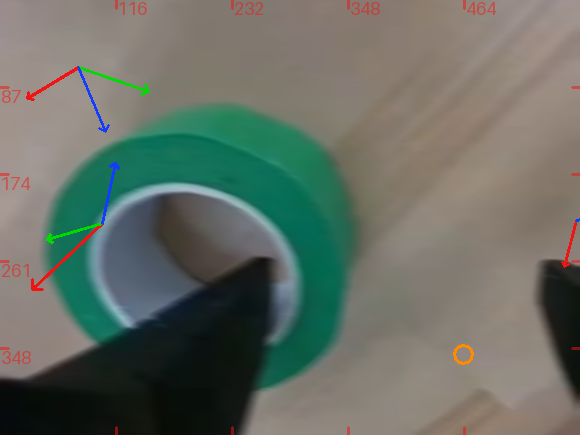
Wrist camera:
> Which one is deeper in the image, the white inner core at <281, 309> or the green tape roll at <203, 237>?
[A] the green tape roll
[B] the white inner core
[A]
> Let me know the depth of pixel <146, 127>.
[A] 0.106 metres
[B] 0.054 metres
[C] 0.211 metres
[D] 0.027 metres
[A]
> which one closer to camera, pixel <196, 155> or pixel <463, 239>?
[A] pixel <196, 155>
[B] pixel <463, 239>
[A]
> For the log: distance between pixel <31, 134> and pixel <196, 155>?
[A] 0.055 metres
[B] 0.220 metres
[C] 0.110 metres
[A]
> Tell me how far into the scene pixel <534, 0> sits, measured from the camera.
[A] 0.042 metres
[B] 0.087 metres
[B]
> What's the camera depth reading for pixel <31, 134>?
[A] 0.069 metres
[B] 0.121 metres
[B]
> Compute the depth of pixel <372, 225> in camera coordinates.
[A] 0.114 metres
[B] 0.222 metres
[A]
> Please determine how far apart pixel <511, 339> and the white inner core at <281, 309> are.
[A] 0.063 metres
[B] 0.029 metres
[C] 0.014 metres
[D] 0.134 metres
[A]
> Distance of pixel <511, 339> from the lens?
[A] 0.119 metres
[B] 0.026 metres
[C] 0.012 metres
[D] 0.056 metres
[A]
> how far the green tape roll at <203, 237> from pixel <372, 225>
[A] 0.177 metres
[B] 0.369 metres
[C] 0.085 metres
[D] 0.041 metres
[D]
